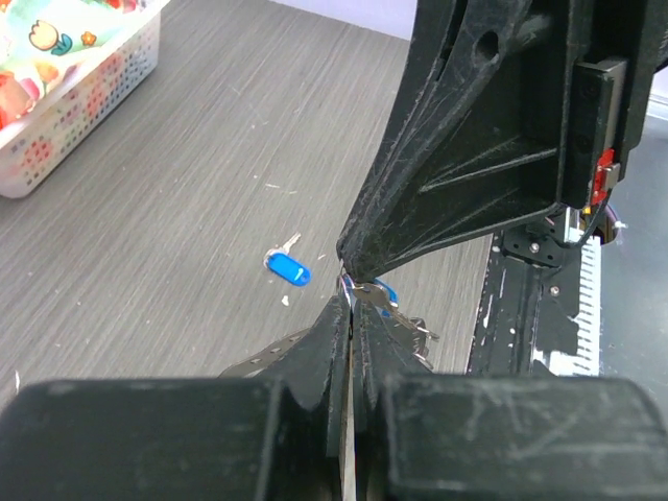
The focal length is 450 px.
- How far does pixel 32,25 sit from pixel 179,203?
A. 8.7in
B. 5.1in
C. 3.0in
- A. 8.7in
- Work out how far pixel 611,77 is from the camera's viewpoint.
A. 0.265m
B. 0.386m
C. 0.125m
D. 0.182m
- C. 0.125m
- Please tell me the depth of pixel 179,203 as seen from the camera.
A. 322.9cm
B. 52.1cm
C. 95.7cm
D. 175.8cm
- B. 52.1cm
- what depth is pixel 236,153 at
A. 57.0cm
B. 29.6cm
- A. 57.0cm
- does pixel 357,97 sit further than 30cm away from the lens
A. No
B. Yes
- B. Yes
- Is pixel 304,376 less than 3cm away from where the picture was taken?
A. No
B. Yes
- A. No
